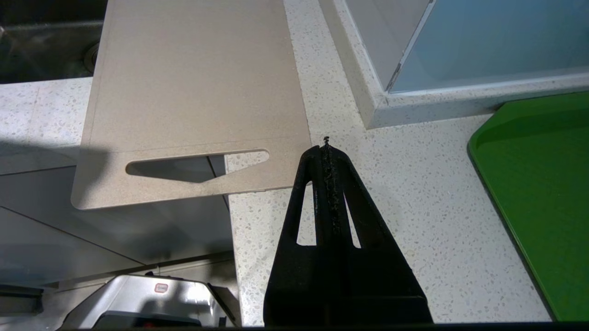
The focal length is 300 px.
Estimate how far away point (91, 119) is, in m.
0.336
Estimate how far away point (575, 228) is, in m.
0.316
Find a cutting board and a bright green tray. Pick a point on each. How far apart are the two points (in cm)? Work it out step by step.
Cutting board: pixel (195, 94), depth ≈ 36.1 cm
Bright green tray: pixel (528, 146), depth ≈ 36.7 cm
Gap in the image plane ≈ 42.2 cm
Depth gap = 36.7 - 36.1 = 0.6 cm
Total distance = √(gap in the image plane² + depth gap²) = √(42.2² + 0.6²) = 42.2 cm
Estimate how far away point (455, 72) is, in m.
0.320
